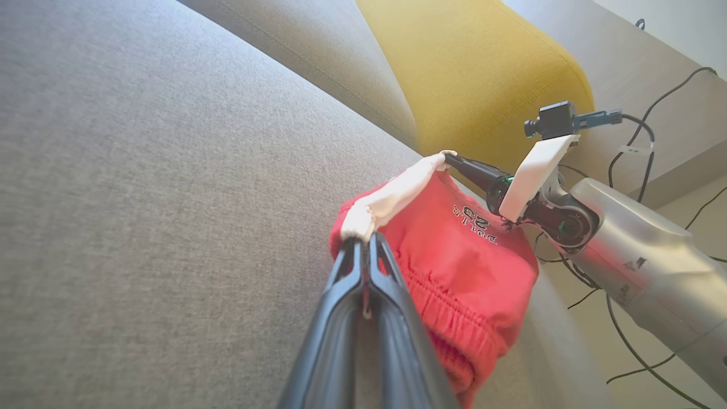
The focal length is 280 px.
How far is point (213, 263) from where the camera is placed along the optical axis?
110mm

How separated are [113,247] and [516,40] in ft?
2.71

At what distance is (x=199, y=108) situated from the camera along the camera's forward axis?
151 mm

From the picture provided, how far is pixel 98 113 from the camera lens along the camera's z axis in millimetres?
109

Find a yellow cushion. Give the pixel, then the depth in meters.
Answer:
(482,73), 0.652 meters

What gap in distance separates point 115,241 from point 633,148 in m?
0.90

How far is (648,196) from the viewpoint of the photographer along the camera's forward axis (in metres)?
0.66

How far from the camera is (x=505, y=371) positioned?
0.750 feet

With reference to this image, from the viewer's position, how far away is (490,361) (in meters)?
0.14

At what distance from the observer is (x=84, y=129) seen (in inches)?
4.03

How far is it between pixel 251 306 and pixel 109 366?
0.151 ft

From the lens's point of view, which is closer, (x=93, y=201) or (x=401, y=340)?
(x=401, y=340)

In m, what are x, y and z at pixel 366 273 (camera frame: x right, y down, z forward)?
(0.001, 0.017, 0.085)

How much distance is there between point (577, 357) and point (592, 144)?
0.55 m

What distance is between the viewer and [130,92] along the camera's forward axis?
0.413 feet

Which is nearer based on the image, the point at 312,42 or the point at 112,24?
the point at 112,24

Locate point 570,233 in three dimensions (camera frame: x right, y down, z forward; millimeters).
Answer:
(179, 15, 237)

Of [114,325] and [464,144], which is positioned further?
[464,144]
